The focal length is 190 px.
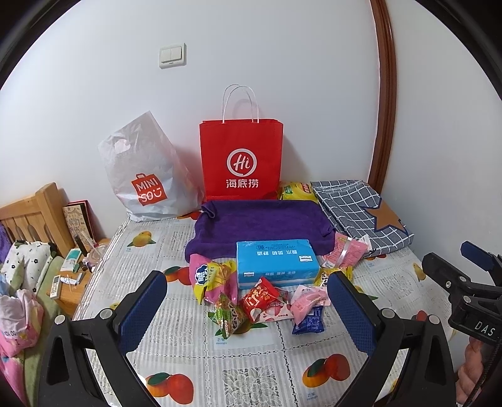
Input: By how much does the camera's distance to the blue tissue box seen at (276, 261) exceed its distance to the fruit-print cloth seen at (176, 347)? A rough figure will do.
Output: 10 centimeters
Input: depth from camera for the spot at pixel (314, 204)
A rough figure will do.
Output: 57 centimeters
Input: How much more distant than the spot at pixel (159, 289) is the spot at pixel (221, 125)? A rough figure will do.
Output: 37 centimeters
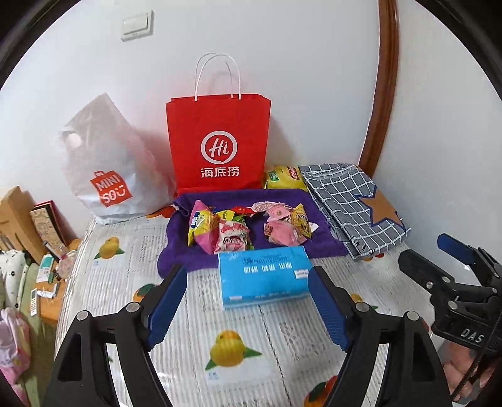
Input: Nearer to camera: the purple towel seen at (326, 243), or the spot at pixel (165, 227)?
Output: The purple towel seen at (326, 243)
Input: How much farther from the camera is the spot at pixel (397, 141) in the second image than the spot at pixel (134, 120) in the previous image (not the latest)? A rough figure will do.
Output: 14 centimeters
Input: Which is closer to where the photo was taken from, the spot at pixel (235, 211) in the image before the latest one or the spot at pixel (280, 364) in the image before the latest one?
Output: The spot at pixel (280, 364) in the image before the latest one
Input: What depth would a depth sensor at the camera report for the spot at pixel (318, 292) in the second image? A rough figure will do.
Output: 10 centimeters
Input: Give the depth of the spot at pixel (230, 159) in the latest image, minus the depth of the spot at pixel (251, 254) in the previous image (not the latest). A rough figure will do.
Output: 9 centimeters
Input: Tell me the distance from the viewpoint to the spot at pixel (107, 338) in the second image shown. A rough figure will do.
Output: 6 centimeters
